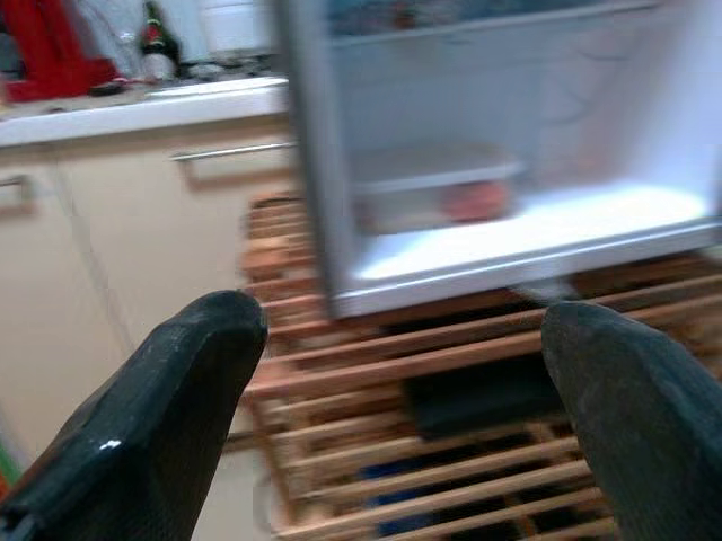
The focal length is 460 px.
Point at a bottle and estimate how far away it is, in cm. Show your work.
Pixel: (159, 45)
Endpoints: (141, 42), (174, 37)
Apparent size = √((174 − 141)² + (42 − 37)²) = 33 px
Physical size ≈ 7.1 cm
Distance from the camera = focal length × physical size / apparent size = 460 × 7.1 / 33 = 99.0 cm
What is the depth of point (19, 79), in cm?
96.5
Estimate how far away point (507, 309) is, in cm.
45.0
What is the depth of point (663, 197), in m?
0.49
